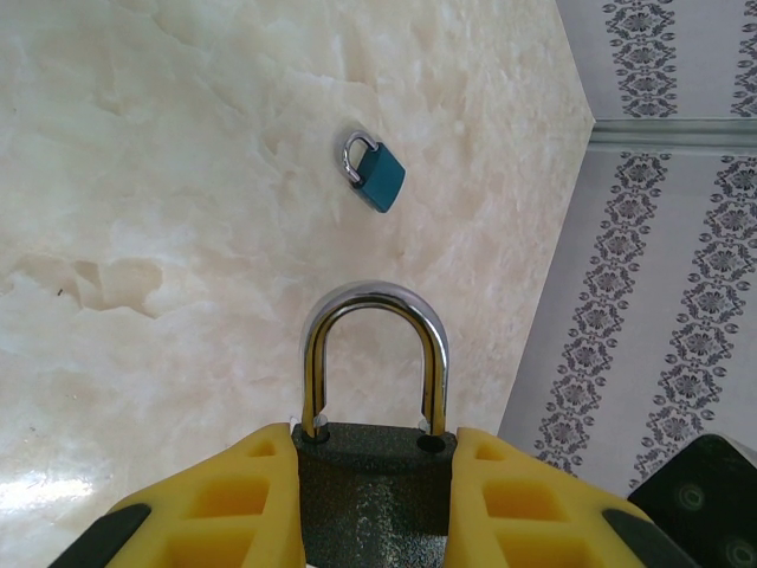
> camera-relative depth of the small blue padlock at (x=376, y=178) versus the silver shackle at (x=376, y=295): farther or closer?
farther
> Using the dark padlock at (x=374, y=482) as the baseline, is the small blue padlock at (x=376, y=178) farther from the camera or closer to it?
farther
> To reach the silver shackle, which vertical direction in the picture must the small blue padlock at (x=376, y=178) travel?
down
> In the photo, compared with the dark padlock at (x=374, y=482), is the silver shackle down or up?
up
